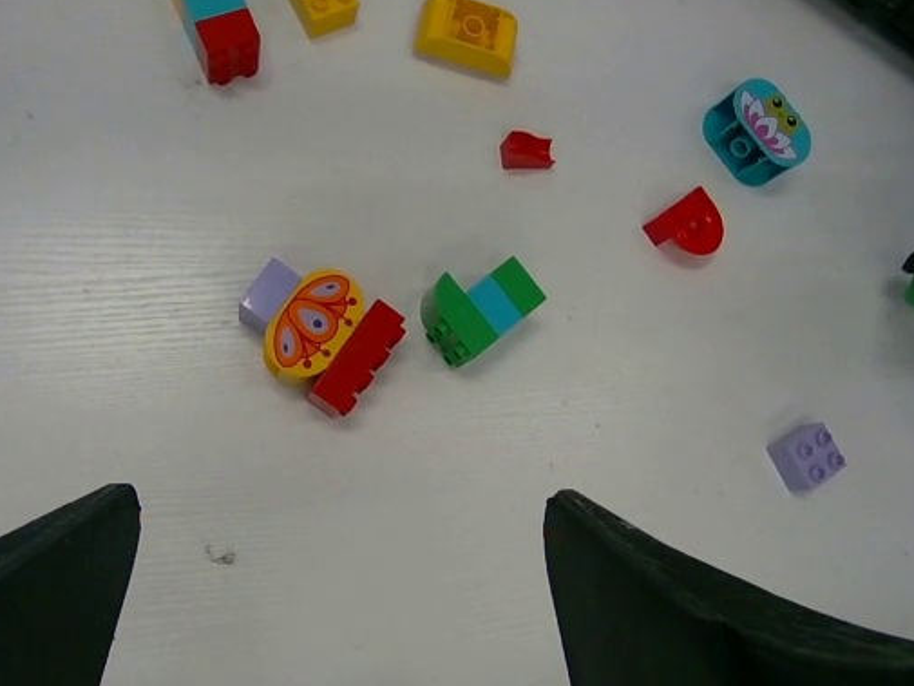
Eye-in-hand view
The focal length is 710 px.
> To crop away whatever lies beyond the green brick located at (516, 283), on the side opposite the small red lego located at (692, 221), which edge of the image would you trim, right or left?
left
> Quick one, camera's view: which side of the small red lego located at (692, 221) is closer to the gripper, left or right?
left
> Would shifting the gripper to the right, as the camera sees it, shrink its sideways misalignment with the purple block located at (806, 457)?
yes
> If your eyes travel up the frame, which of the purple block located at (806, 457) or the small red lego located at (692, 221) is the final one they meet?
the small red lego
> Suppose a calibration error shifted a marker from the green brick located at (516, 283) to the purple block located at (806, 457). In which direction is the shift, right or left?
right
